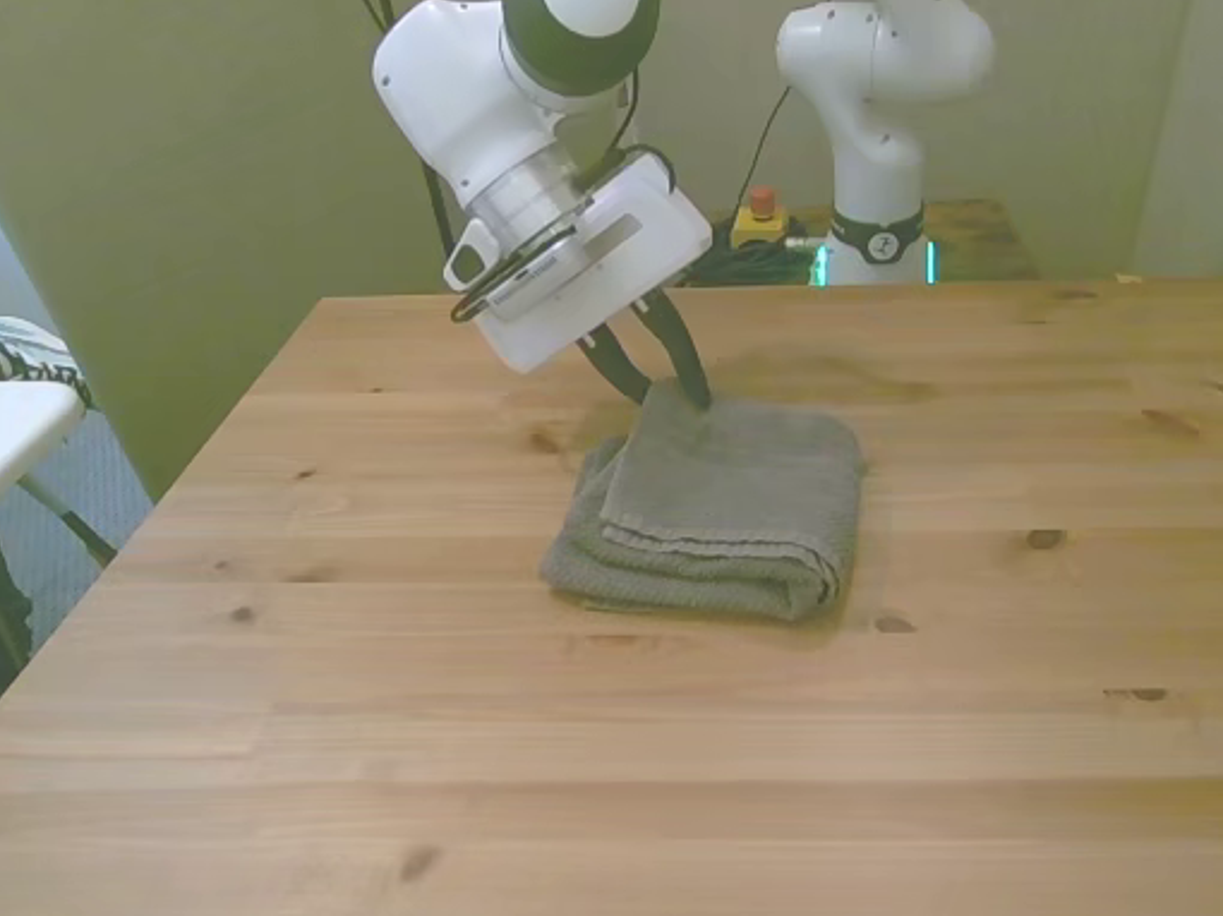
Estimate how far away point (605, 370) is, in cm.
73.7
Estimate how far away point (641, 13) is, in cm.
60.6
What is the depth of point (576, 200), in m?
0.68
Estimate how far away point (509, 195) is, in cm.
66.0
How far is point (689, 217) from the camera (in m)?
0.67
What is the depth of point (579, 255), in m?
0.69
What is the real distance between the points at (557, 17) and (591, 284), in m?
0.19
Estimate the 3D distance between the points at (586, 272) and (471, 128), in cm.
12.7
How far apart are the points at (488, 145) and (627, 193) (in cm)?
10.1
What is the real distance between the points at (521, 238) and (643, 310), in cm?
10.3
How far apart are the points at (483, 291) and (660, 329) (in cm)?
13.8
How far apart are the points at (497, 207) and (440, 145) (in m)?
0.06
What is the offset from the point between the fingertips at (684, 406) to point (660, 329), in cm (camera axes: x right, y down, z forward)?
-1.6, -5.9, -3.6
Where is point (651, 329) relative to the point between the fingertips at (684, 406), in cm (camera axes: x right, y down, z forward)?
-2.3, -5.9, -3.4
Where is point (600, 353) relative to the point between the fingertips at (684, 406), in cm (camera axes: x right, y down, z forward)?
-6.4, -4.1, -1.4
